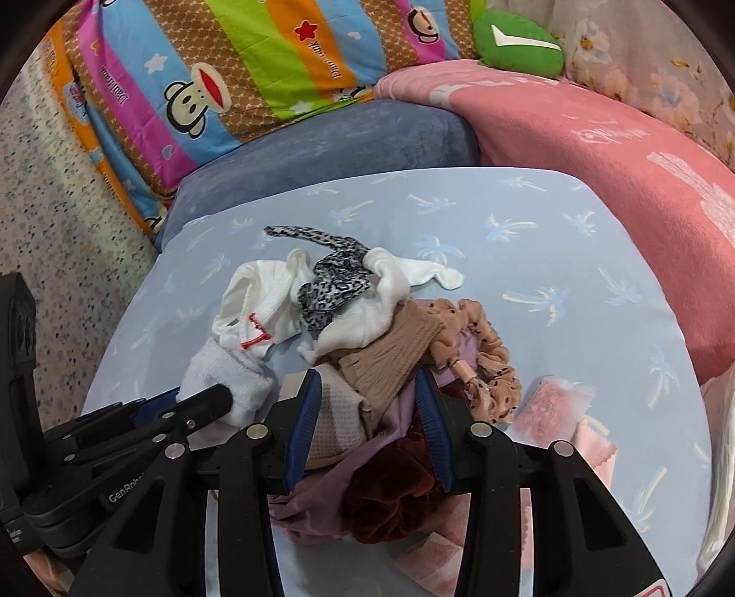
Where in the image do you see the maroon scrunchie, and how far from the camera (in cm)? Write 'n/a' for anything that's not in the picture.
(391, 486), 9.4 cm
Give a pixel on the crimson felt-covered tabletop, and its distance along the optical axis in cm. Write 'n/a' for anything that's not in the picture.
n/a
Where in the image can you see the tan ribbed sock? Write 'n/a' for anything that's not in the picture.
(395, 349)
